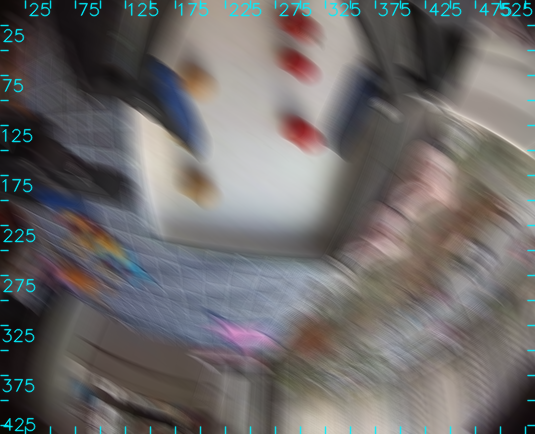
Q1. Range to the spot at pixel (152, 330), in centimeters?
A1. Approx. 45.5 cm.

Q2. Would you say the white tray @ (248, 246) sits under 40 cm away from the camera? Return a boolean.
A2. True

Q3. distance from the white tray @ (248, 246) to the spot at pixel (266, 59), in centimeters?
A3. Approx. 18.2 cm.

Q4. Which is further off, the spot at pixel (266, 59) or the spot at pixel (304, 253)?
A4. The spot at pixel (304, 253).

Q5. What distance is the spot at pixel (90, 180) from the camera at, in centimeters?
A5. Approx. 7.7 cm.

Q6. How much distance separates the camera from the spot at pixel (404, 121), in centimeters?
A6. Approx. 61.5 cm.

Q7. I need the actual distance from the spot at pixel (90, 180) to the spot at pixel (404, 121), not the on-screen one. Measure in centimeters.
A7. Approx. 88.4 cm.

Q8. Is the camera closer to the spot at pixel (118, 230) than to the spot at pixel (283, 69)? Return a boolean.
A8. False

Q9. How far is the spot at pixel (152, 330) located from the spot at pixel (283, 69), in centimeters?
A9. Approx. 66.7 cm.

